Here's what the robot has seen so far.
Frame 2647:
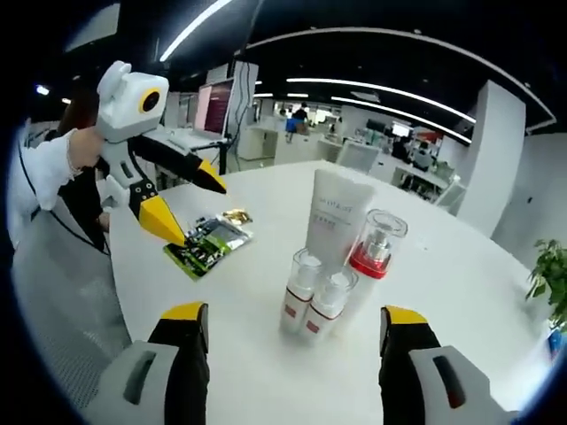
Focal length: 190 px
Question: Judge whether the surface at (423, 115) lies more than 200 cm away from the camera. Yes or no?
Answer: yes

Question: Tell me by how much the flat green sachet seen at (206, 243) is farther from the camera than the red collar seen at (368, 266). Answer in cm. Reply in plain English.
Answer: Relative to the camera, the flat green sachet seen at (206, 243) is deeper than the red collar seen at (368, 266) by 17.7 cm.

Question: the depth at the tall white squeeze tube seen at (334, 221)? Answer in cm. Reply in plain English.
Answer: The tall white squeeze tube seen at (334, 221) has a depth from the camera of 17.3 cm.

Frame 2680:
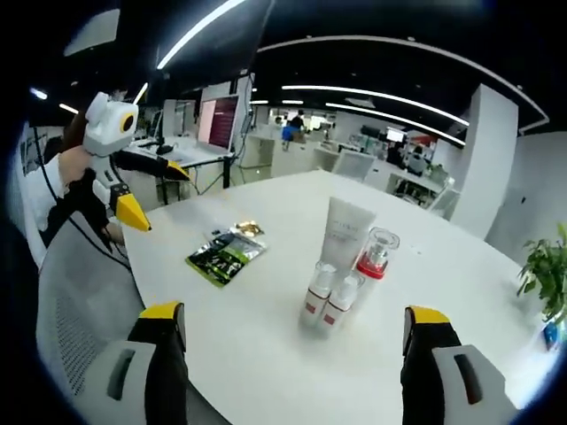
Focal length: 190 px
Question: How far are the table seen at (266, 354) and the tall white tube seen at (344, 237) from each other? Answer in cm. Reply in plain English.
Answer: distance from the table seen at (266, 354) to the tall white tube seen at (344, 237) is roughly 19.1 cm

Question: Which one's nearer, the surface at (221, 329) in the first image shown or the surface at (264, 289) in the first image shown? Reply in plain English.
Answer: Of the surface at (264, 289) in the first image shown and the surface at (221, 329) in the first image shown, the one nearer the lens is the surface at (221, 329) in the first image shown.

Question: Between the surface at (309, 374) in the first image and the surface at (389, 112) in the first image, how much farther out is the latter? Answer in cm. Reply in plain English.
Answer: Compared with the surface at (309, 374) in the first image, the surface at (389, 112) in the first image is farther from the lens by 390.7 cm.

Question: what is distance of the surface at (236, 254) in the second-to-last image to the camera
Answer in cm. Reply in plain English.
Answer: Looking through the camera, the surface at (236, 254) in the second-to-last image is about 32.4 cm away.

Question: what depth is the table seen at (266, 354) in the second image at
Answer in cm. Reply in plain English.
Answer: The table seen at (266, 354) in the second image has a depth from the camera of 20.7 cm.

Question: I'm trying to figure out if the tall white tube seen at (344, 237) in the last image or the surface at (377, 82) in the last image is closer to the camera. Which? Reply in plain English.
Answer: Comparing how far the tall white tube seen at (344, 237) in the last image and the surface at (377, 82) in the last image are from the camera, the nearer is the tall white tube seen at (344, 237) in the last image.

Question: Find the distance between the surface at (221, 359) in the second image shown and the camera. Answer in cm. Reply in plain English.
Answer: Seen from the camera, the surface at (221, 359) in the second image shown lies at a depth of 18.6 cm.

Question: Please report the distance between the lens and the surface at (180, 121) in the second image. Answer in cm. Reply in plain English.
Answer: The depth of the surface at (180, 121) in the second image is 363.9 cm.

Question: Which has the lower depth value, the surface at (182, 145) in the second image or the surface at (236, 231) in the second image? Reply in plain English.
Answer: Of the surface at (182, 145) in the second image and the surface at (236, 231) in the second image, the lower depth value goes to the surface at (236, 231) in the second image.

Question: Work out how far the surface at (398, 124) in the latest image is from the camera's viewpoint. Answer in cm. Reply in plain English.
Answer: The depth of the surface at (398, 124) in the latest image is 408.9 cm.

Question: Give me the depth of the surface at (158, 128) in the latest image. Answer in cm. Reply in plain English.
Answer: The estimated depth of the surface at (158, 128) in the latest image from the camera is 103.2 cm.

